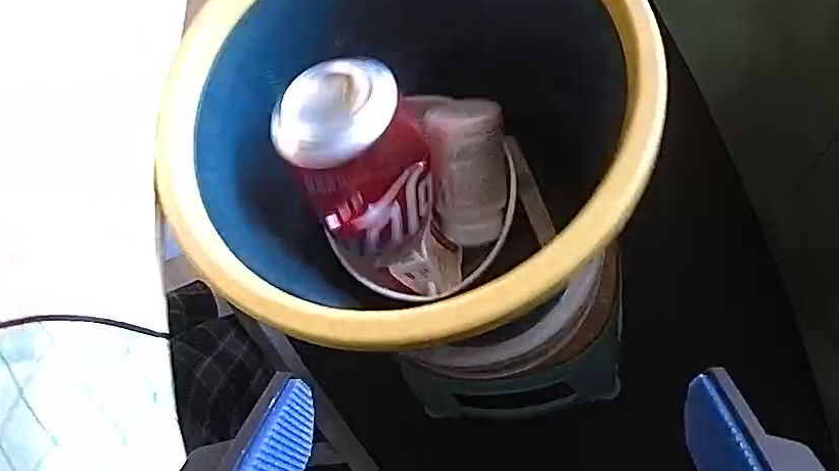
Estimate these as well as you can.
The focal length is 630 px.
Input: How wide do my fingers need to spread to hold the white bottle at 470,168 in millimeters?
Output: 48 mm
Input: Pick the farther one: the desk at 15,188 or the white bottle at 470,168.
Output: the white bottle
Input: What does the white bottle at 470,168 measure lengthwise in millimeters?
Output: 94 mm
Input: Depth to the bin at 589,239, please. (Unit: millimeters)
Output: 227 mm
